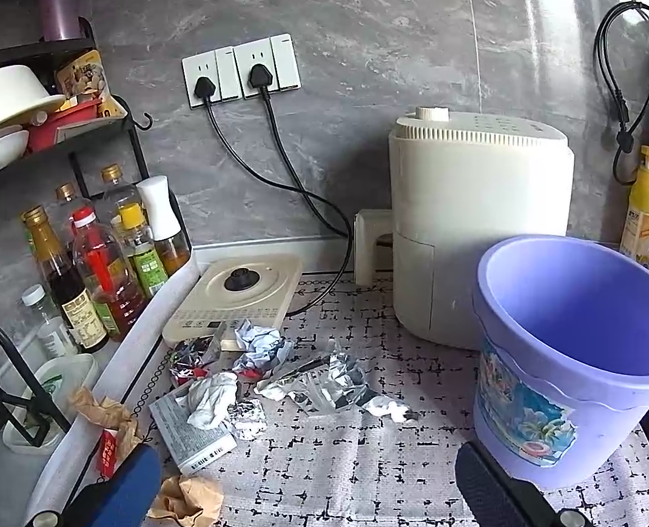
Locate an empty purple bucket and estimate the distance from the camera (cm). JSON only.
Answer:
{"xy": [580, 346], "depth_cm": 31.3}

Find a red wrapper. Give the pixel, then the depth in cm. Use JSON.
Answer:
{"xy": [108, 453], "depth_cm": 29.9}

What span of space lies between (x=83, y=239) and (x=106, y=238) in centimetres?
3.5

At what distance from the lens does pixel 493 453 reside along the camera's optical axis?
0.885 ft

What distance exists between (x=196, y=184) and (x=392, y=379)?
0.451m

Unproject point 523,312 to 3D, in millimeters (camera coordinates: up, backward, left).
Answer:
(-41, -331, -198)

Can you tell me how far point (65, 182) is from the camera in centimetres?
57.0

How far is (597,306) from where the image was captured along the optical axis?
0.295 m

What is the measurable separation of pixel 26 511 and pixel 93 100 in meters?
0.543

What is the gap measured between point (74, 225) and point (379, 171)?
0.461 meters

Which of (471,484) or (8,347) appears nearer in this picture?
(471,484)

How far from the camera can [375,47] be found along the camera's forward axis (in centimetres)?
46.6

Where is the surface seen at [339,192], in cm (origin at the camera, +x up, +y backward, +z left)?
(11.3, -58.3, -2.4)

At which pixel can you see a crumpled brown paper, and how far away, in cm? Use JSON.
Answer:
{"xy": [186, 501], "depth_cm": 24.9}

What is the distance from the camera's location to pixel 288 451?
0.323 meters

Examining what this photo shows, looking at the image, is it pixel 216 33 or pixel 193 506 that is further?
pixel 216 33

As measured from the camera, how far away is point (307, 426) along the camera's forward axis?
0.350 metres

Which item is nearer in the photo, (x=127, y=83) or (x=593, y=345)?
(x=593, y=345)

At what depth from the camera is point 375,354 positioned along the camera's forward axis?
430 mm

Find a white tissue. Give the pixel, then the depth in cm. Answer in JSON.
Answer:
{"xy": [213, 398], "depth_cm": 33.3}

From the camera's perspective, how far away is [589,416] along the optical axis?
17.8 cm

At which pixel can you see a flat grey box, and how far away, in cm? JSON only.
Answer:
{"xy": [189, 428], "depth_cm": 32.8}
